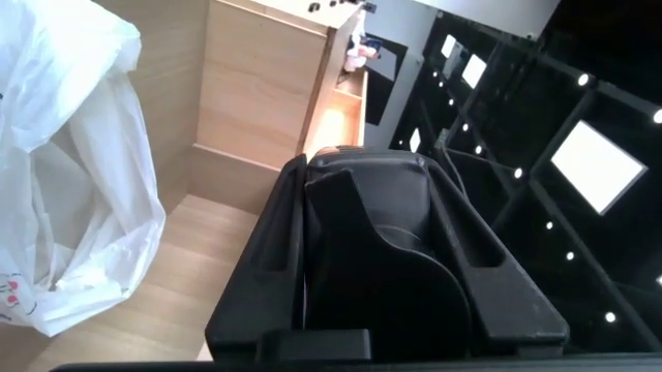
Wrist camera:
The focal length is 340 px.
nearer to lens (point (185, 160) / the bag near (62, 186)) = The bag near (62, 186)
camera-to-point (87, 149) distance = 405 mm
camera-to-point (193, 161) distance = 808 mm
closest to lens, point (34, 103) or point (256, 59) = Point (34, 103)
